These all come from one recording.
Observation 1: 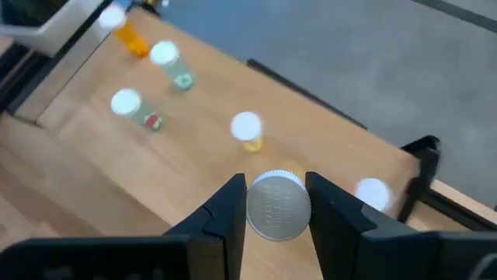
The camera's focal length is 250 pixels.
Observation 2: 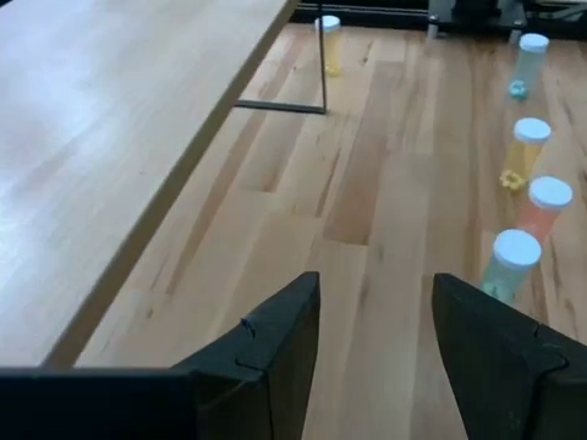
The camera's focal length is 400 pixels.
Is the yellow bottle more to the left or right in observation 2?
Right.
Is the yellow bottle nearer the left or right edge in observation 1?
Left.
